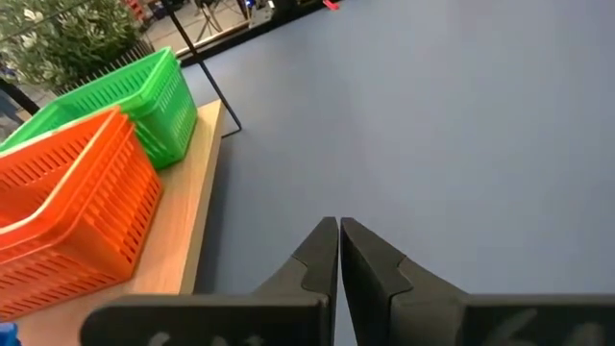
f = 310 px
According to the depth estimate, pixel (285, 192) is 243 mm from the camera.
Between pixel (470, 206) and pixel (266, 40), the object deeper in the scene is pixel (266, 40).
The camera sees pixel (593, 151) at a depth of 179 mm.
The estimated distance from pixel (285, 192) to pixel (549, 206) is 167 mm.
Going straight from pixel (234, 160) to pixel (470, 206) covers 202 mm.
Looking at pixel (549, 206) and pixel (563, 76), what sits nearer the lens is pixel (549, 206).
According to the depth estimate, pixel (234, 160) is 294 mm from the camera.
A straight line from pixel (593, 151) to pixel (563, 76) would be 75 mm long.
